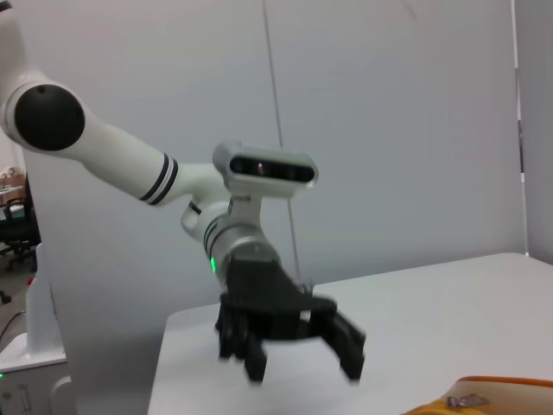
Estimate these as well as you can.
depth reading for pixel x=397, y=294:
0.767 meters
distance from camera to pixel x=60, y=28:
0.798 meters
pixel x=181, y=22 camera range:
0.821 meters
